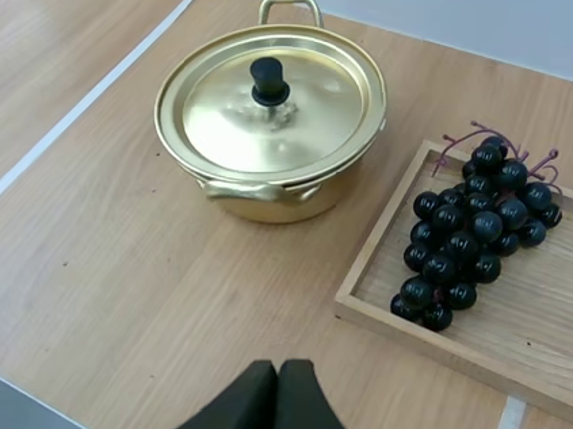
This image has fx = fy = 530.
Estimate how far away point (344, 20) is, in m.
0.55
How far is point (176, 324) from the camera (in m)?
0.38
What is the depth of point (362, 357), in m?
0.36
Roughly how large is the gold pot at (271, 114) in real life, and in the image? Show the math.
Real size ≈ 16.6 cm
Edges: (207, 45), (350, 188)
Size in pixels = √((350 − 207)² + (188 − 45)²) = 202 px
